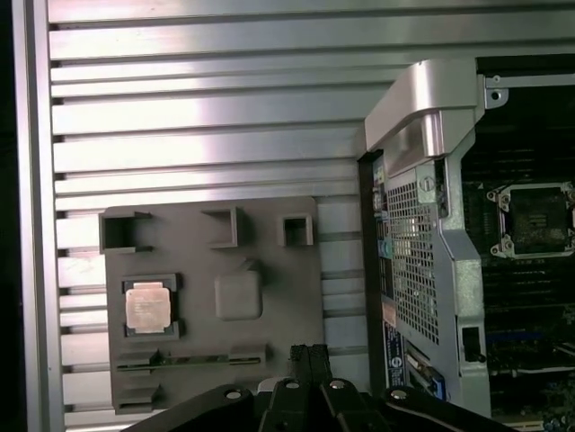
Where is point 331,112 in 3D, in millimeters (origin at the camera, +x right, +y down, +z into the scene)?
(47, -114, 374)

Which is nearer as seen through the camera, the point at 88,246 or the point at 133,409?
the point at 133,409

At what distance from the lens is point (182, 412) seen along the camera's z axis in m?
0.095

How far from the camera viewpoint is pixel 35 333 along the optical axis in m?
0.360

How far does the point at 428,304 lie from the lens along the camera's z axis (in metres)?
0.243

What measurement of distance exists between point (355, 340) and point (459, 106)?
0.252 m

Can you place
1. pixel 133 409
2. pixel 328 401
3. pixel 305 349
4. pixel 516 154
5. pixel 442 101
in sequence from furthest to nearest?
1. pixel 516 154
2. pixel 133 409
3. pixel 442 101
4. pixel 305 349
5. pixel 328 401

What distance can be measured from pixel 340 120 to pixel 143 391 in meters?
0.337

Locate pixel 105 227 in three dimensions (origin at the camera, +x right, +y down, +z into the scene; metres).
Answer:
(-0.166, 0.006, 0.324)

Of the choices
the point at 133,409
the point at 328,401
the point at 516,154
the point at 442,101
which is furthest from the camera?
the point at 516,154

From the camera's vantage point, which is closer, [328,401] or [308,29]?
[328,401]

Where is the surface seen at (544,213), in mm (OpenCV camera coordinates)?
(260, -7, 356)

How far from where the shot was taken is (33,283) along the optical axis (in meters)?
0.362

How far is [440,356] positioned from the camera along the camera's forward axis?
0.227 meters

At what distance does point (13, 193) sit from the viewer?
0.386 metres

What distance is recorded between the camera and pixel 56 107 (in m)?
0.368

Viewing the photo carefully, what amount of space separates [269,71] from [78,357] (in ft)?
1.168

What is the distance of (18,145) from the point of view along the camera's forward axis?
1.234ft

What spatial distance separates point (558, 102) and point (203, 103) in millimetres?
308

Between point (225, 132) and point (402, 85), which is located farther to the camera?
point (225, 132)

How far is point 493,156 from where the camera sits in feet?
1.171

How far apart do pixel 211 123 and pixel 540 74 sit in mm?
281

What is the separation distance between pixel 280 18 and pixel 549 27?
28.7 centimetres
